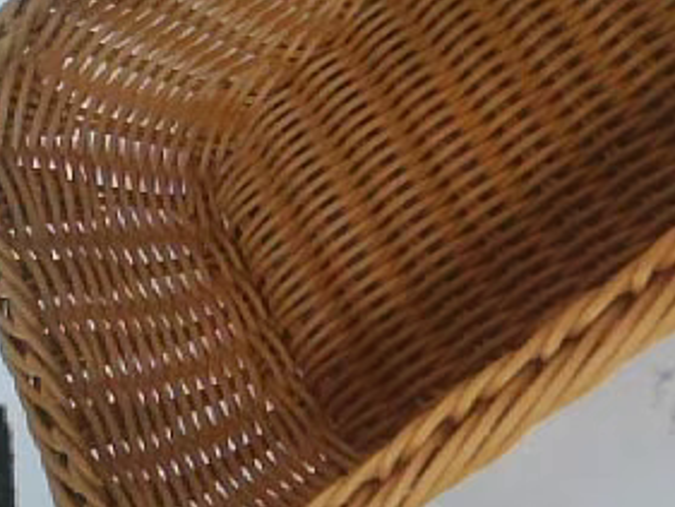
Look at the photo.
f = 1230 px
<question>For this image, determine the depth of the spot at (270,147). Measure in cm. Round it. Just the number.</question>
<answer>39</answer>
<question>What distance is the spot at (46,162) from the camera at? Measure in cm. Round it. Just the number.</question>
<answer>36</answer>
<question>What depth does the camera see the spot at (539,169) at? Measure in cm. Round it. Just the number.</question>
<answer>33</answer>
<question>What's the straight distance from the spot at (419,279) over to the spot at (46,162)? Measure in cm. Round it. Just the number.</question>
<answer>11</answer>
